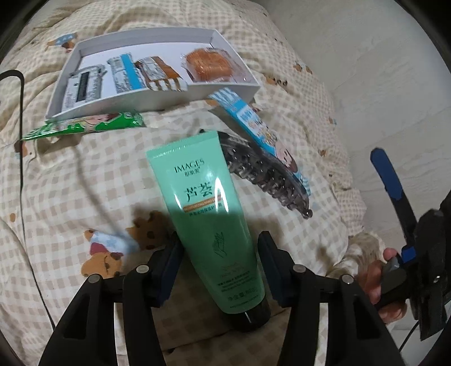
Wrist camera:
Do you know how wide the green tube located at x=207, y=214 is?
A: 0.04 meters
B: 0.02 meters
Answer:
A
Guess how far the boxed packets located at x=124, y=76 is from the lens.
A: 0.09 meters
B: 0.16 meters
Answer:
B
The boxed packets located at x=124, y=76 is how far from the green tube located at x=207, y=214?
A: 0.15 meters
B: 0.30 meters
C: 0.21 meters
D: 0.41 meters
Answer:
C
